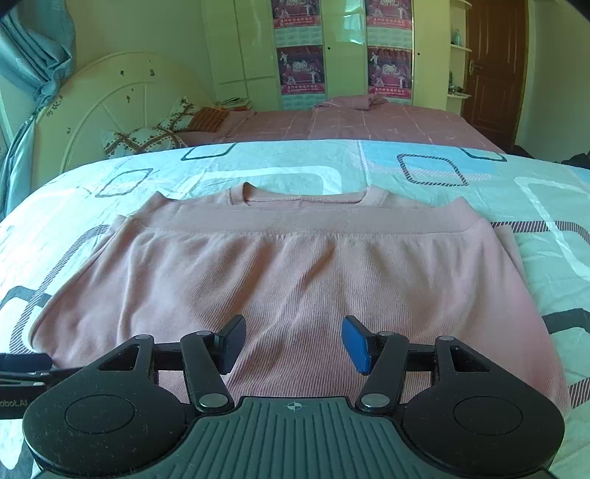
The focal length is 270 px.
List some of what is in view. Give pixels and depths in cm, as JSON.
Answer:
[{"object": "bed", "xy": [424, 162], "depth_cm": 40.4}]

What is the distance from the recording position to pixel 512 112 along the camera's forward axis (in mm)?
2063

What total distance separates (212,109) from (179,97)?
0.928ft

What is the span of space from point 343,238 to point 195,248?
0.15m

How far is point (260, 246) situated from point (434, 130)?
1300 mm

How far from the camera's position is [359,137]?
1093mm

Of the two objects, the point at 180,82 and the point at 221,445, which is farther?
the point at 180,82

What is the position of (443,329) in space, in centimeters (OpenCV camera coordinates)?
(11.5, 5.8, 18.8)

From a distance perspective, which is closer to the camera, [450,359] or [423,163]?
[450,359]

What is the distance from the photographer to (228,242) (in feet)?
0.88

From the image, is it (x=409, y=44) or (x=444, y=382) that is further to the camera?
(x=409, y=44)

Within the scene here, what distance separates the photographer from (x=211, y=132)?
1.45 meters

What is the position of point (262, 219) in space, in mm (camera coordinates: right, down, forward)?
(-36, -39, 305)

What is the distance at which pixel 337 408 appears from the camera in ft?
0.18

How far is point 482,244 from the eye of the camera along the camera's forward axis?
0.814 feet

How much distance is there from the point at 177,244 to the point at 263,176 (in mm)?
175

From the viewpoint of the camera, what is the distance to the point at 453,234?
0.874 feet

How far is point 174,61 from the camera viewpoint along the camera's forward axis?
4.612ft
